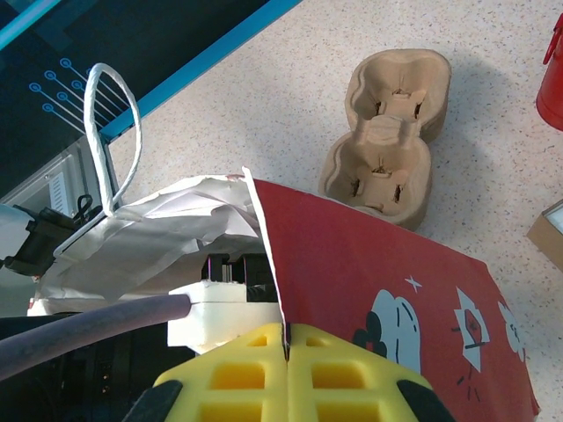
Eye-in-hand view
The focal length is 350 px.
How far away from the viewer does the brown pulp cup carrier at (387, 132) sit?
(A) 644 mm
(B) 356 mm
B

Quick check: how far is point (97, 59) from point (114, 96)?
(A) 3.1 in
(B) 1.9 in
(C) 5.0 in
A

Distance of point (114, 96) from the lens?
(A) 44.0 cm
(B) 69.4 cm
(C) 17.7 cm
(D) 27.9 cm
B

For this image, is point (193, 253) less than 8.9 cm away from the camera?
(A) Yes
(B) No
B

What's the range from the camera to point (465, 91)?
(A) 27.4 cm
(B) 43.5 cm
B

